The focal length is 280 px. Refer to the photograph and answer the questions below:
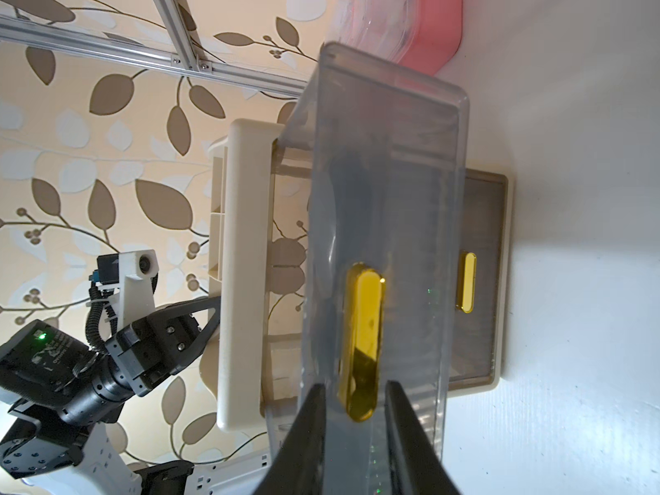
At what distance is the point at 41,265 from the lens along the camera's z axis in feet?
2.322

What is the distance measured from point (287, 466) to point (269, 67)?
84.1cm

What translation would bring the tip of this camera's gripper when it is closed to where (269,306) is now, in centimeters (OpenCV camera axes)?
(-4.9, -1.1, 10.2)

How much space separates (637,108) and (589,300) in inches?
4.72

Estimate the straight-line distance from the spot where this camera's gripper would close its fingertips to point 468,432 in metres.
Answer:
0.296

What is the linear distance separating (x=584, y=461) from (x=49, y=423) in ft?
1.673

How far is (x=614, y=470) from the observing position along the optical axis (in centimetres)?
17.3

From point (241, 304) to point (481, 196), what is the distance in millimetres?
205

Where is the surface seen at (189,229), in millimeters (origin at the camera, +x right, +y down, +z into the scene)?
(-374, -45, 774)

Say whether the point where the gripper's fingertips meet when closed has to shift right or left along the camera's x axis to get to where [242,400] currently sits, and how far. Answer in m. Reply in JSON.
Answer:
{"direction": "left", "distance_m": 0.064}

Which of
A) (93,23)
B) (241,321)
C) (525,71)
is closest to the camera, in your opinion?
(241,321)

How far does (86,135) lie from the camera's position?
0.719 meters

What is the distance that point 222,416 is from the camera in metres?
0.184

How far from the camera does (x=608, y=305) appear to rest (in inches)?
6.89

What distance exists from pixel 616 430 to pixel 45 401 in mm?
501

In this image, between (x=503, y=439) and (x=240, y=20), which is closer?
(x=503, y=439)

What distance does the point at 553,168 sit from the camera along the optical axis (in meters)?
0.210

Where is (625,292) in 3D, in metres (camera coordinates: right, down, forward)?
(0.192, 0.027, 0.166)

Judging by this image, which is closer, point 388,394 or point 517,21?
point 388,394

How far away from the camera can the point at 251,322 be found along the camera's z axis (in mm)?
190

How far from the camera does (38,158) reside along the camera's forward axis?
70.1 centimetres

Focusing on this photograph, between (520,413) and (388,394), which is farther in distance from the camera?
(520,413)

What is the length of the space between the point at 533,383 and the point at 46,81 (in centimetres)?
107.4

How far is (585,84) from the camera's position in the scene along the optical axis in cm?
18.6

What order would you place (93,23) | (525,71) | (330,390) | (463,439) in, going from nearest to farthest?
(330,390)
(525,71)
(463,439)
(93,23)

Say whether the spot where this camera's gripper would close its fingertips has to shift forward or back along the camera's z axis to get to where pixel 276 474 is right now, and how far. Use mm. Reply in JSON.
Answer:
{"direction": "back", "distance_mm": 32}

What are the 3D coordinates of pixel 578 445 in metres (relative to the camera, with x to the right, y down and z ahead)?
(0.185, 0.137, 0.194)
